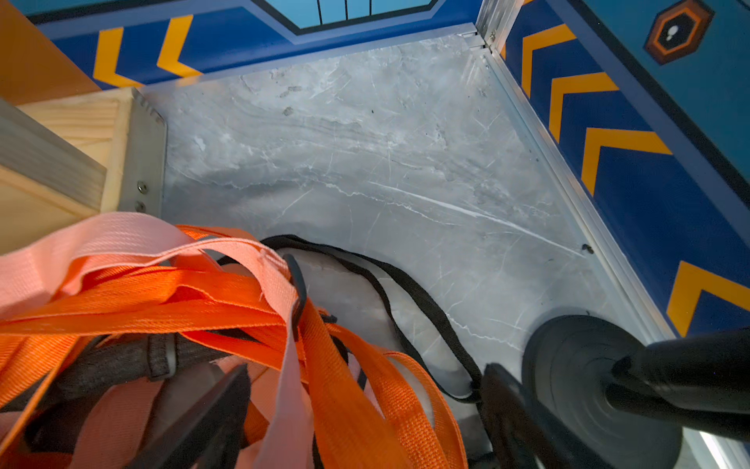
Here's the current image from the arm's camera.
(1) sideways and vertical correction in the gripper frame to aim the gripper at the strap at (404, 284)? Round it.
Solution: Right by 3 centimetres, down by 7 centimetres
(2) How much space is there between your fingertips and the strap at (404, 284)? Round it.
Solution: Approx. 16 centimetres
